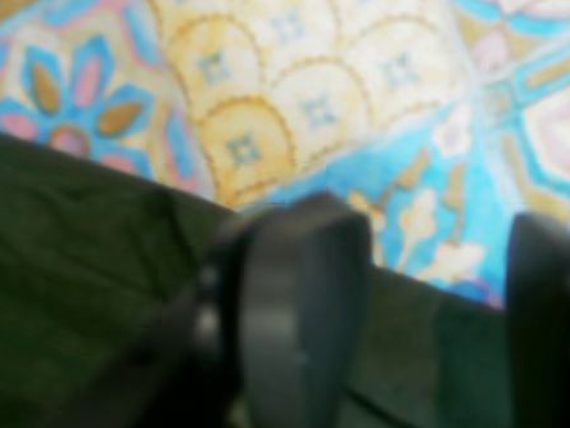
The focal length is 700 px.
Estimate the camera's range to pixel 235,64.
~23.7 centimetres
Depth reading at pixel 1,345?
~25.3 centimetres
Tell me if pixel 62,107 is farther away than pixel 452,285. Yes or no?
yes
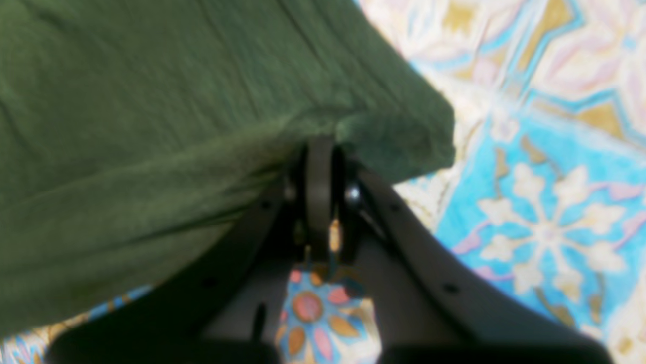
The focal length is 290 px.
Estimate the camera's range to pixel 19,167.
~18.9 centimetres
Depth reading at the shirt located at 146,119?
~17.7 centimetres
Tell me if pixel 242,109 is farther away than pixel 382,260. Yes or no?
yes
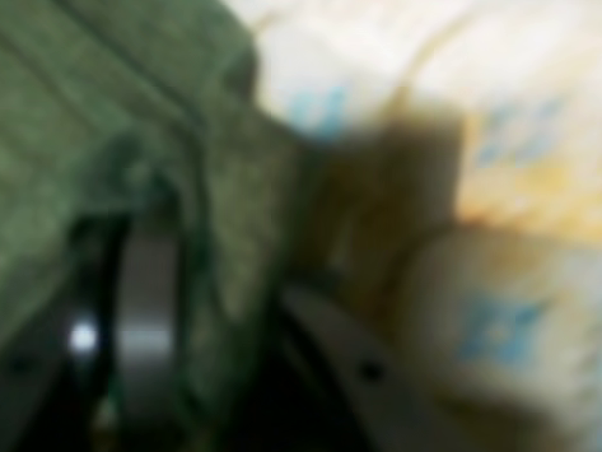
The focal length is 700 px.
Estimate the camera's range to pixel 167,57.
~10.9 centimetres
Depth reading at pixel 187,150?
~10.8 centimetres
